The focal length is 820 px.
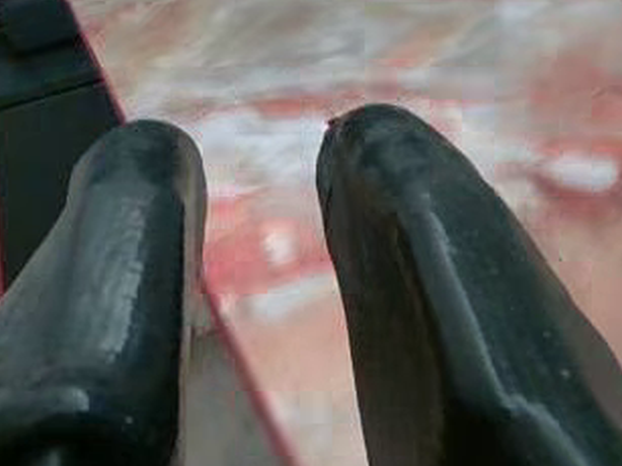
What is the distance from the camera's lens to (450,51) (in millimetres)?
438

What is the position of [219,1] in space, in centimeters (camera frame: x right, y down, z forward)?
(-7.4, -18.5, 64.4)

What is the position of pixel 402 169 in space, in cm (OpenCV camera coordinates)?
(0.9, -0.6, 8.1)

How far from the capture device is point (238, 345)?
0.247 metres

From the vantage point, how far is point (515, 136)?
0.339m

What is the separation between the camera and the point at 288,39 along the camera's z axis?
20.28 inches

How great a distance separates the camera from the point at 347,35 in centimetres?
49.6

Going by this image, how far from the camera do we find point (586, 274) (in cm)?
25.2

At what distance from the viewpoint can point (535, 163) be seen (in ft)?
1.034

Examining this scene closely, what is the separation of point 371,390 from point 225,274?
0.196m

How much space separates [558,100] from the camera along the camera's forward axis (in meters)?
0.362

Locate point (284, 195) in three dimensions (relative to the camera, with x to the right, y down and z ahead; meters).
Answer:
(-0.011, -0.015, 0.323)

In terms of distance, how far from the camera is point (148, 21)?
2.052 feet
